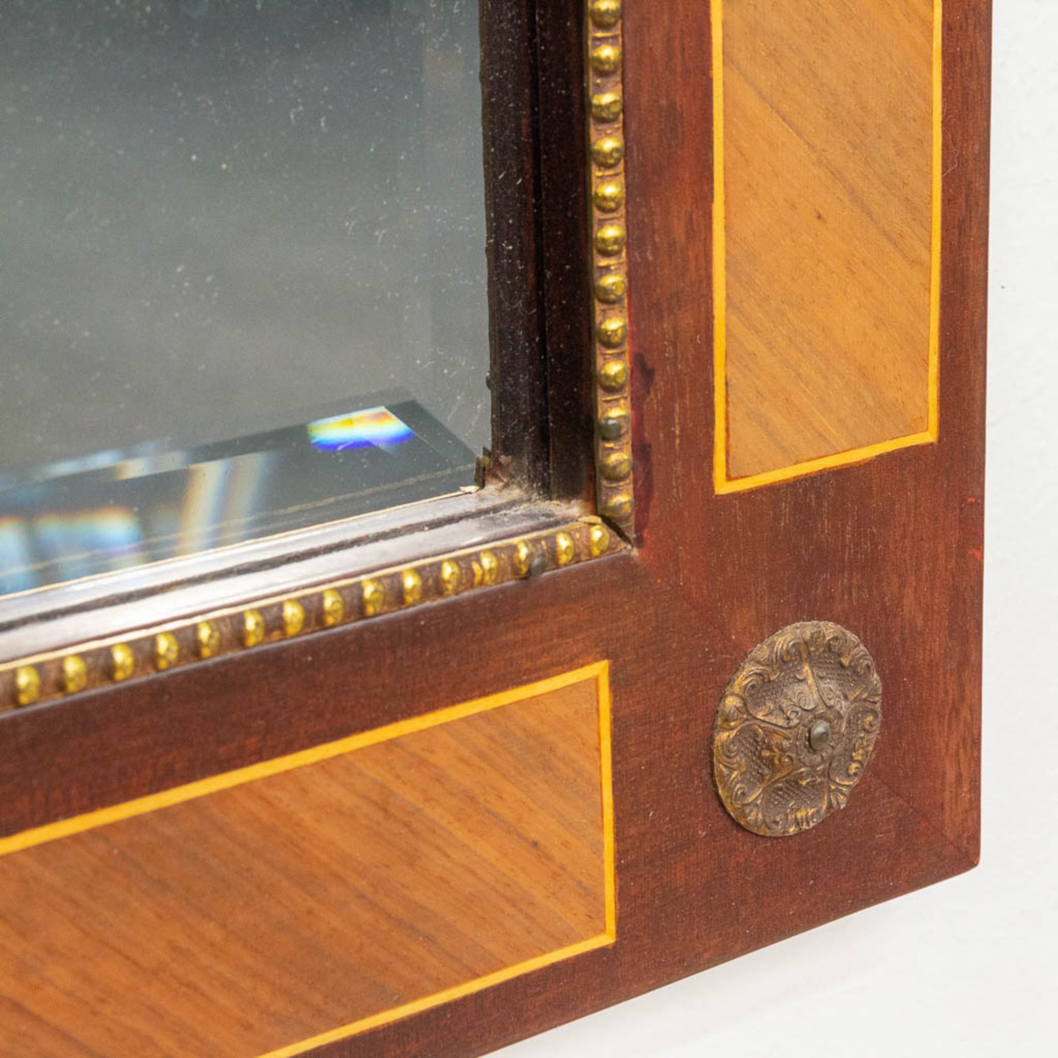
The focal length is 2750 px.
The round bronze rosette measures 3.9 cm across.
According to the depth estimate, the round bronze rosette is 48.0 cm from the camera.
